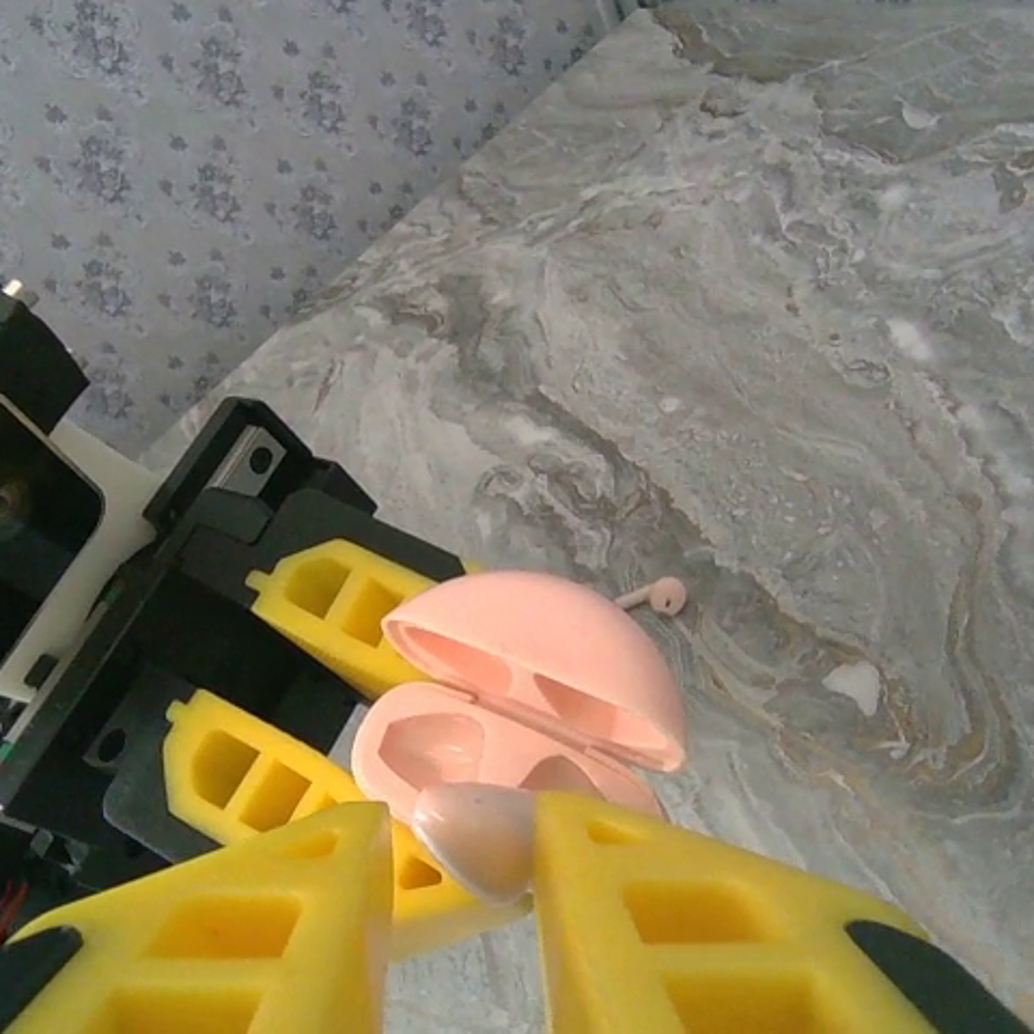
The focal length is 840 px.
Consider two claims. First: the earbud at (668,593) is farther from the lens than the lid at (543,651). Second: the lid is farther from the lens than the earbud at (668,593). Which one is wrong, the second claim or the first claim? The second claim
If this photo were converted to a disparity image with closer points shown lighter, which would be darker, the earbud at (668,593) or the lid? The earbud
